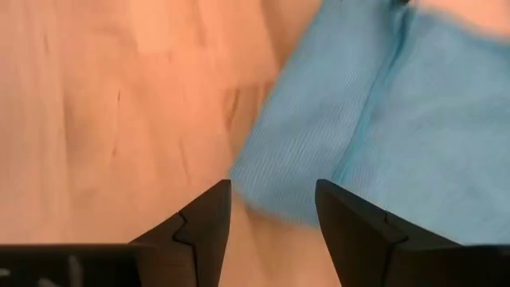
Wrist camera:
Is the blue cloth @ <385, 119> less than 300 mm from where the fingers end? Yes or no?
yes
